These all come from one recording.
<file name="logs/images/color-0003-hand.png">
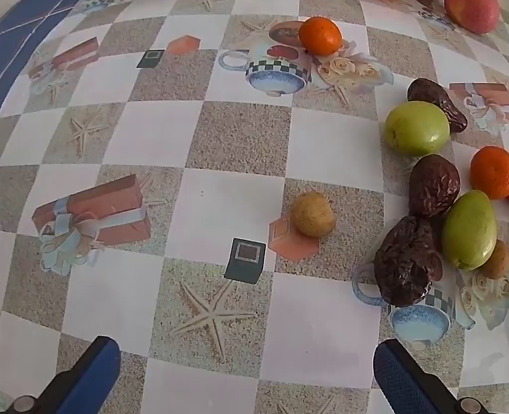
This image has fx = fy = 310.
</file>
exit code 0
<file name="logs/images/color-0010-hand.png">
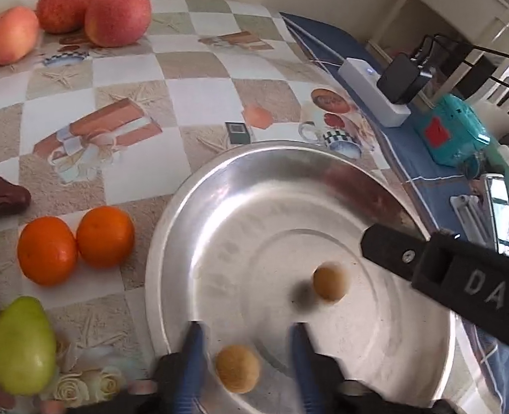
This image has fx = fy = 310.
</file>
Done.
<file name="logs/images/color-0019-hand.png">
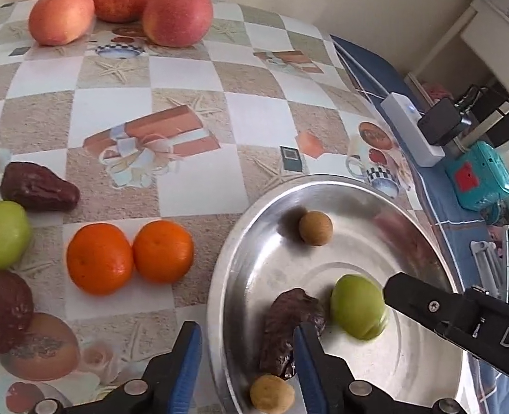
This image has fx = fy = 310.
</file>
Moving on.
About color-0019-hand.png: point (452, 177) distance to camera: 15.7 inches.
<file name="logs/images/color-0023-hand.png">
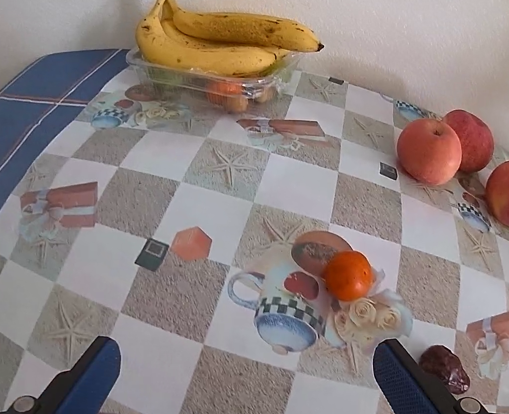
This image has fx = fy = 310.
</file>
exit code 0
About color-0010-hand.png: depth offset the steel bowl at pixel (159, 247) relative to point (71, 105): -2.5 inches.
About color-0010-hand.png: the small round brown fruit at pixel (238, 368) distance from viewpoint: 5.7 inches.
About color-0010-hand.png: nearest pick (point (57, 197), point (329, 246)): Point (57, 197).
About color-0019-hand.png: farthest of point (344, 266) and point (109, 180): Point (344, 266).
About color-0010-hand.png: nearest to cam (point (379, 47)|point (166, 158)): Point (166, 158).
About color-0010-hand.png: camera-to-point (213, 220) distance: 8.1 inches.
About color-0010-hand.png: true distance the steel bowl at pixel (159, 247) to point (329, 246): 5.4 inches.
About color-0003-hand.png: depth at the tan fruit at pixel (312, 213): 6.5 inches.
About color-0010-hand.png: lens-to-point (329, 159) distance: 9.6 inches.
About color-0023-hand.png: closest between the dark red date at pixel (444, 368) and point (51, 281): The dark red date at pixel (444, 368).
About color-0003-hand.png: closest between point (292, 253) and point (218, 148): Point (292, 253).
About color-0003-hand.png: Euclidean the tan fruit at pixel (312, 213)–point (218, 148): 3.2 inches.
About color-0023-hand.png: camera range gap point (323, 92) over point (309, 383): 7.9 inches.
